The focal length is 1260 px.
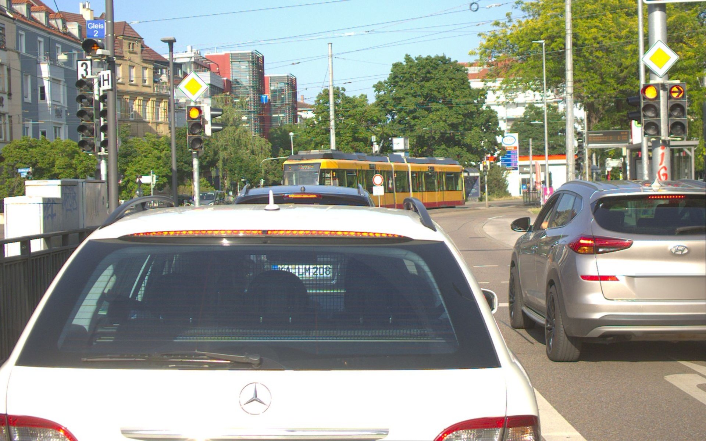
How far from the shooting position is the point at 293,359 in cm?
344

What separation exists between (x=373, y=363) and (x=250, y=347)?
0.35 meters

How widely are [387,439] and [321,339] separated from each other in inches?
14.3

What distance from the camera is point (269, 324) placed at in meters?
3.61

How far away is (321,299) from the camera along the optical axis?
358 cm

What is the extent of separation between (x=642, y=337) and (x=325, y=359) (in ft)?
24.6

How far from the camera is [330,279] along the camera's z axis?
3656 mm

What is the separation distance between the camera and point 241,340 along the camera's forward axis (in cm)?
351

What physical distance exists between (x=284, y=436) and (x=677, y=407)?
6380mm

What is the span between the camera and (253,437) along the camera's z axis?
335cm

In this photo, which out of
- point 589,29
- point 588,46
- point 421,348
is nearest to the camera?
point 421,348

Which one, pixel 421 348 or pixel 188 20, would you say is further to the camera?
pixel 188 20

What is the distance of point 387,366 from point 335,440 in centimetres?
24

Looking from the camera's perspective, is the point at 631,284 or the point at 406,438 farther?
the point at 631,284

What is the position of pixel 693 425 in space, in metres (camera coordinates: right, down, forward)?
(2.29, 1.39, 8.43)

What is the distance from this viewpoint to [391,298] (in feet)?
11.8

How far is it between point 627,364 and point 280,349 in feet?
25.5

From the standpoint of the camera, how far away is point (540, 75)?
68236mm

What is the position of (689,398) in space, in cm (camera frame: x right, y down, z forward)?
(259, 138, 962)

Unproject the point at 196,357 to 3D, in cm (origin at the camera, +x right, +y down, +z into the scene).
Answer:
(-43, 39, 348)

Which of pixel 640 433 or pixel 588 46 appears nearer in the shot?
pixel 640 433

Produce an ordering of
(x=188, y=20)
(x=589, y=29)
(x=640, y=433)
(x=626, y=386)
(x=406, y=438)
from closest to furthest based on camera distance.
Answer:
(x=406, y=438) → (x=640, y=433) → (x=626, y=386) → (x=188, y=20) → (x=589, y=29)

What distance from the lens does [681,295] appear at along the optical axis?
418 inches
